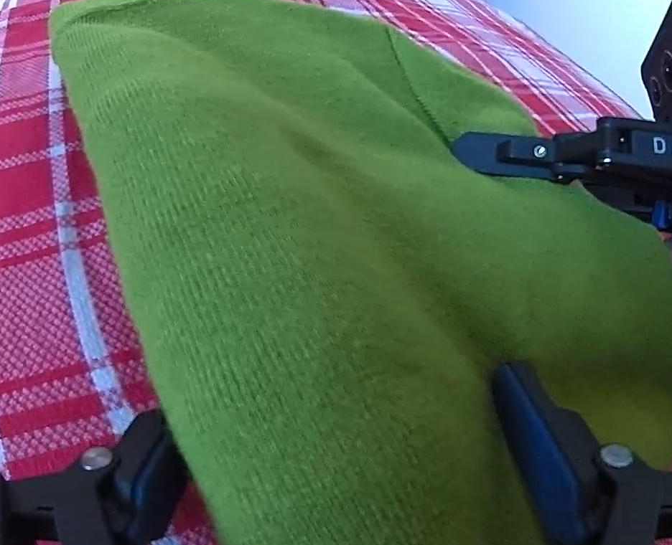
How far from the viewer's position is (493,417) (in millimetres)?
103

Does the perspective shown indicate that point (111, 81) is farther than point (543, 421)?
Yes

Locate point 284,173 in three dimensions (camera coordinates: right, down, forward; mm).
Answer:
(-13, -25, 108)

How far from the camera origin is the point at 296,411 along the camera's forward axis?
0.082m

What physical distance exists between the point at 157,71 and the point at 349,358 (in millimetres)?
107

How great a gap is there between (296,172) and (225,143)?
0.020 meters

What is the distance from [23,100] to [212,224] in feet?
0.573

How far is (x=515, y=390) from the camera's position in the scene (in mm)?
99

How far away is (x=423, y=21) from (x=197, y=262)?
0.405 meters

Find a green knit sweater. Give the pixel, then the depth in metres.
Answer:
(311, 195), 0.108 metres

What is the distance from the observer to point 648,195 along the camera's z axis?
0.147m

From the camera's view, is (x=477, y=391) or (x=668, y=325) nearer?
(x=477, y=391)

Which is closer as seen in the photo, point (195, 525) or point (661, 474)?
point (661, 474)

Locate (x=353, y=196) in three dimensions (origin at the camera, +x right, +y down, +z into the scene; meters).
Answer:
(0.005, -0.021, 0.122)

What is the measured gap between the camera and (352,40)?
185 millimetres

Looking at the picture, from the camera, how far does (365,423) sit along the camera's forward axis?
8.2cm

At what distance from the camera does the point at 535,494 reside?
82 millimetres

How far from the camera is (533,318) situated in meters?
0.124
